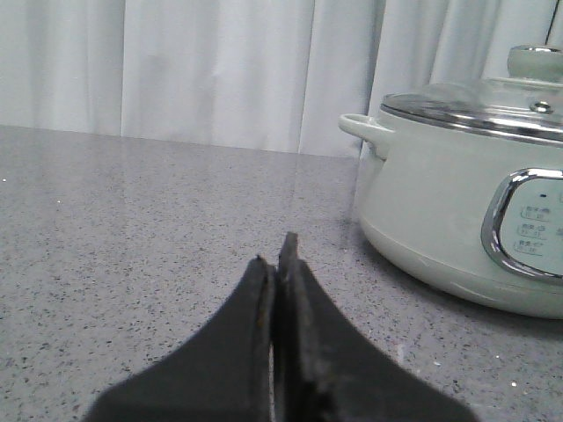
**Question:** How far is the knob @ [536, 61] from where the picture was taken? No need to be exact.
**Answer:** 14 inches

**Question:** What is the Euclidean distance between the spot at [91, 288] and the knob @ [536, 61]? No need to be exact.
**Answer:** 15 inches

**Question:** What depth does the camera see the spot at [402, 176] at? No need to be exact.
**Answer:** 13 inches

